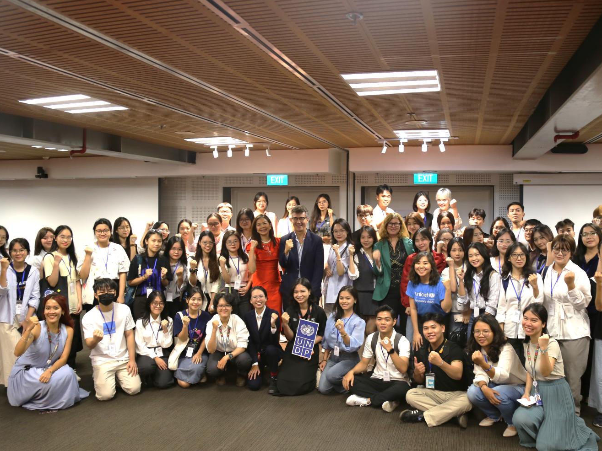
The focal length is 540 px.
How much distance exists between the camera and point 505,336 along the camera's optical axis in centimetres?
458

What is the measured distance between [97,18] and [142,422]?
10.9 ft

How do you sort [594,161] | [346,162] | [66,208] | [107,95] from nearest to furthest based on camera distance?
[107,95], [594,161], [346,162], [66,208]

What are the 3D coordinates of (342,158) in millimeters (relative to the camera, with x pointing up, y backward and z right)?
(1269, -10158, 789)

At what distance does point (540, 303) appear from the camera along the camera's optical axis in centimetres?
436

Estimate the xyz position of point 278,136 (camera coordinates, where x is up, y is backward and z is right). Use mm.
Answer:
(1378, -8308, -348)

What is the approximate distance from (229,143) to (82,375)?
4.39 metres

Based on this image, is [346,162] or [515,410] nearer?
[515,410]

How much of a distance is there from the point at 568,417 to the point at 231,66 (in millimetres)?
3854

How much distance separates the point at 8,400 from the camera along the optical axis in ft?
17.4

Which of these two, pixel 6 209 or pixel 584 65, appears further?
pixel 6 209

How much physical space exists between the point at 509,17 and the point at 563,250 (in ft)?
6.93

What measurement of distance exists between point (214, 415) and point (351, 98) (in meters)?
3.38

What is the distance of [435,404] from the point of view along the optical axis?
15.2 ft

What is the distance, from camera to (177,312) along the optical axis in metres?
5.98

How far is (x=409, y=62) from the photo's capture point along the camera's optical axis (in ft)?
14.0

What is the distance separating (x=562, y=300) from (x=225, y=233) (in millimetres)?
3656

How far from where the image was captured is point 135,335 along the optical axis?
19.1 ft

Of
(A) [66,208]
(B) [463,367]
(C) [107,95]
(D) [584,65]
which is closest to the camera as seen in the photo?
(D) [584,65]

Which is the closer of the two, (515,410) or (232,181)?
(515,410)

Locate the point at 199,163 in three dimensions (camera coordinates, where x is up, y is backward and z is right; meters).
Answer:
(1.21, -10.62, -1.98)

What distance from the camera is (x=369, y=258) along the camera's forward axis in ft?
18.8

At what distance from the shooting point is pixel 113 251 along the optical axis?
616 cm
